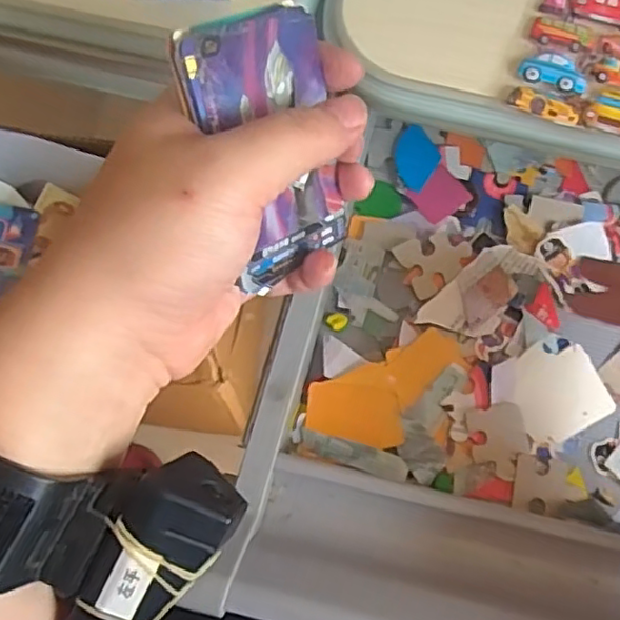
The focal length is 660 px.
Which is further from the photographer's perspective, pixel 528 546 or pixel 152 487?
pixel 528 546

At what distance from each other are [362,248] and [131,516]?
22.4cm

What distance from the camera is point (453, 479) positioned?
35.6 cm

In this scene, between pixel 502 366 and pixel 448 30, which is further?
pixel 502 366

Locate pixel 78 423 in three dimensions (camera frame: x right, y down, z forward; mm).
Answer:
(-66, 33, 198)

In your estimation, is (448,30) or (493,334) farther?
(493,334)

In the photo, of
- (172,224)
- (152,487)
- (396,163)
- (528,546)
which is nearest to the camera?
(172,224)

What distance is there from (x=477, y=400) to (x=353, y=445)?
73 mm

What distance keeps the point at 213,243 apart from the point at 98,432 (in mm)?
68

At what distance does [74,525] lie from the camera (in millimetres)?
210

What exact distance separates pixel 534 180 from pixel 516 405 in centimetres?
14.3

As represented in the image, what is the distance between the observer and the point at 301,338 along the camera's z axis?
34.2 centimetres

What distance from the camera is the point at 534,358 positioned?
36.9 cm

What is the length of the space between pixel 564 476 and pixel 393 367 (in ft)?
0.363

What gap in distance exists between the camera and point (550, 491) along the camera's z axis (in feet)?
1.163

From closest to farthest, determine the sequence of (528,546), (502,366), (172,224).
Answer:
1. (172,224)
2. (528,546)
3. (502,366)

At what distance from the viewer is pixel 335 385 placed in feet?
1.202

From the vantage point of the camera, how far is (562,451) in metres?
0.361

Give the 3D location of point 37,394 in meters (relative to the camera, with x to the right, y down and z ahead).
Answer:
(-0.077, 0.024, 0.194)

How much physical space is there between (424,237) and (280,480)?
16.2cm

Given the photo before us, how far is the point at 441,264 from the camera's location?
1.256 ft

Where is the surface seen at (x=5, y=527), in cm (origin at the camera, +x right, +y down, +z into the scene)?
(-8.3, 6.0, 19.0)

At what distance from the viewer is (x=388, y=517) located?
33.7 centimetres
